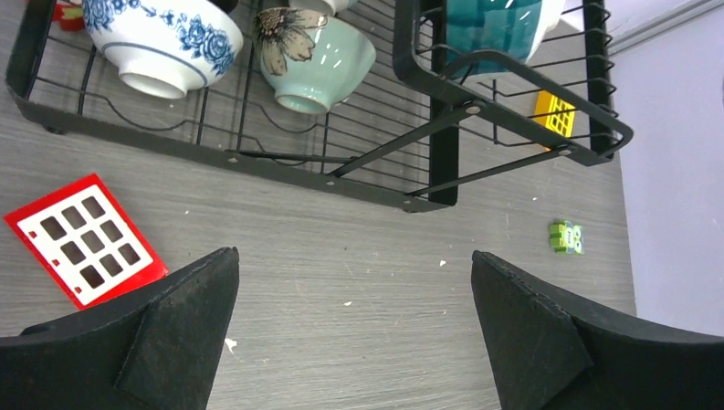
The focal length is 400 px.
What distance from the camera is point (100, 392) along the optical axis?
0.069 meters

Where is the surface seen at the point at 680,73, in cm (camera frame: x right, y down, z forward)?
(63.5, -26.2, 78.2)

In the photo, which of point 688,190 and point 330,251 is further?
point 688,190

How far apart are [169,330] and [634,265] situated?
926 millimetres

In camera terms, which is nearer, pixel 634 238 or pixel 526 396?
pixel 526 396

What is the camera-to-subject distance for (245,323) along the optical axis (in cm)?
37.2

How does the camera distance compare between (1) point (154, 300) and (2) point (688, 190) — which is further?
(2) point (688, 190)

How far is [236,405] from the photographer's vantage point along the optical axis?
355mm

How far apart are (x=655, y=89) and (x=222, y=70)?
886 millimetres

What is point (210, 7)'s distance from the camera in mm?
281

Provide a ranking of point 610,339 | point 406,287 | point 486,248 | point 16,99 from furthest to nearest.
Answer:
point 486,248, point 406,287, point 16,99, point 610,339

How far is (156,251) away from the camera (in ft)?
1.122

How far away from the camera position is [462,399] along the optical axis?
0.497 meters

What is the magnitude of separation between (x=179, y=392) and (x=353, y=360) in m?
0.350

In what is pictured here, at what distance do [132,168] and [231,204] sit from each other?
90mm

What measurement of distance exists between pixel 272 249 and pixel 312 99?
15.4 centimetres

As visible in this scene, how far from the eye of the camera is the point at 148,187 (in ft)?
1.138

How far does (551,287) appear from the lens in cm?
10.2

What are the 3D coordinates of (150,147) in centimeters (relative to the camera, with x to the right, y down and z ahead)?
(-17.6, -4.8, 32.6)

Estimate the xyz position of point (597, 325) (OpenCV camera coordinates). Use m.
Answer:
(0.045, 0.023, 0.074)

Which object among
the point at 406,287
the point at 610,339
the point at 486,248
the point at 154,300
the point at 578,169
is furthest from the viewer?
the point at 578,169

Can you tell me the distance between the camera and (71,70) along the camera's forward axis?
1.060ft

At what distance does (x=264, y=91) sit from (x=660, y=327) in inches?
15.92
